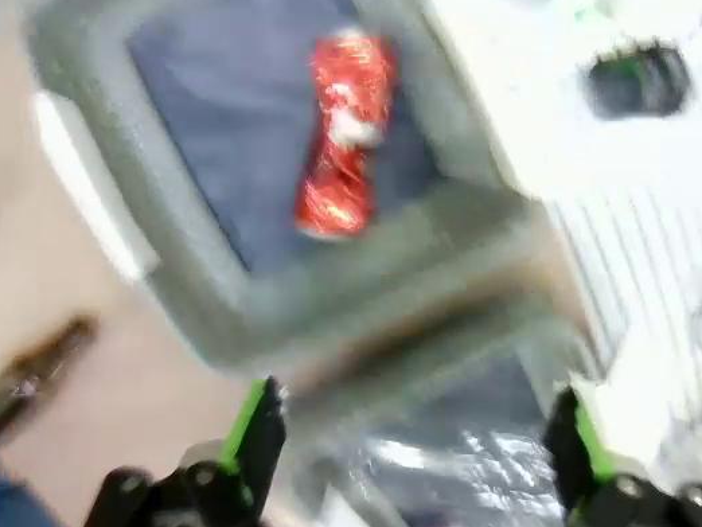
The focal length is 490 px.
The red can located at (340,129) is how far from the camera? Tell me briefly.
About 0.290 meters.
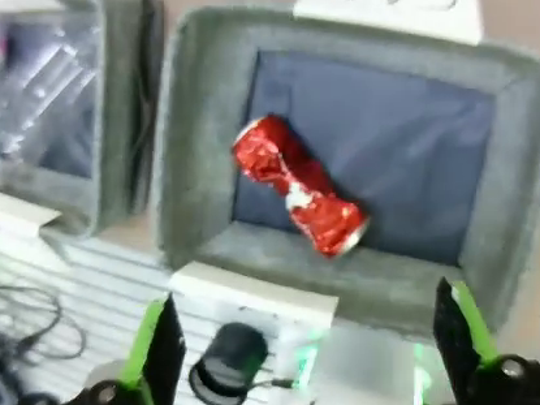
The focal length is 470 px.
The dented red can located at (299,189) is how far from the camera? Tell me briefly.
About 0.383 meters.
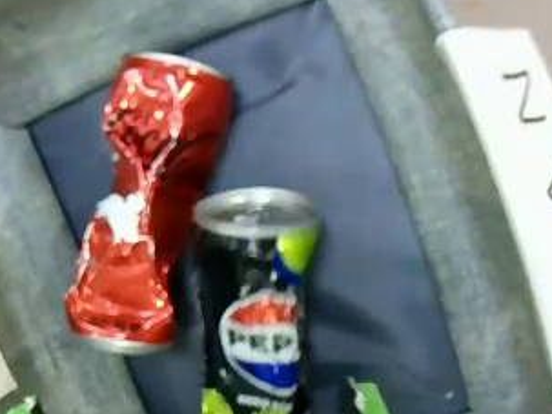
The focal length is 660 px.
The dented red metal drink can located at (144,194) is how far from the camera? Tell me briefly.
About 0.270 meters.
